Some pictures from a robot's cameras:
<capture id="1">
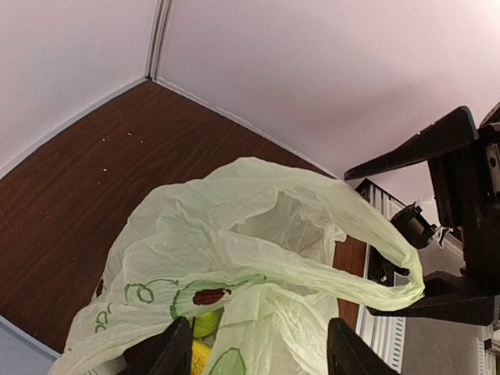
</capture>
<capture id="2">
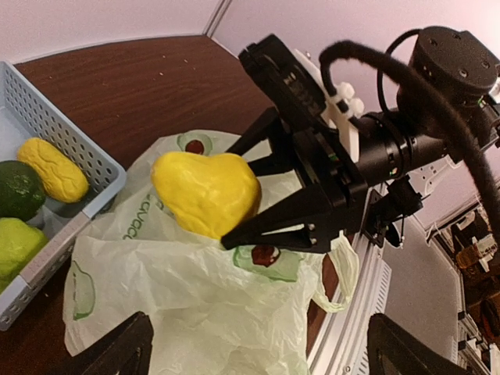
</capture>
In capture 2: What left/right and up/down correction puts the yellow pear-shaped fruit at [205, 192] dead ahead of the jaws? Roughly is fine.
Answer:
left 3 cm and up 2 cm
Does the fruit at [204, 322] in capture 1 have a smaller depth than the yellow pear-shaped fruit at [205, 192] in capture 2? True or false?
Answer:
false
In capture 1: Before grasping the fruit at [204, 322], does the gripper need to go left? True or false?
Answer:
true
